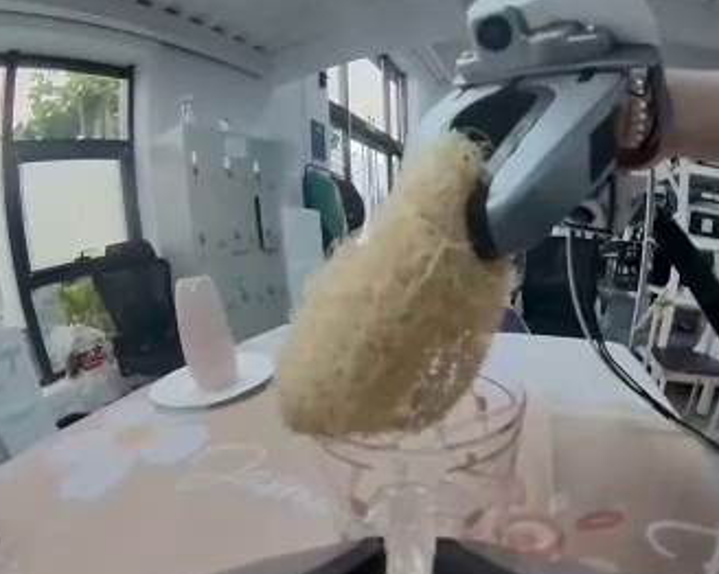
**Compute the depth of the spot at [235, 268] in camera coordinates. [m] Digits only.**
2.4

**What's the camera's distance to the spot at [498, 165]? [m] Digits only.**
0.1

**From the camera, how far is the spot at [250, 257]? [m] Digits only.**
2.5

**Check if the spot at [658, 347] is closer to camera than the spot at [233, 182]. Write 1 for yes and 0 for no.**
1

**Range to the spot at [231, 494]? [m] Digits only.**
0.2

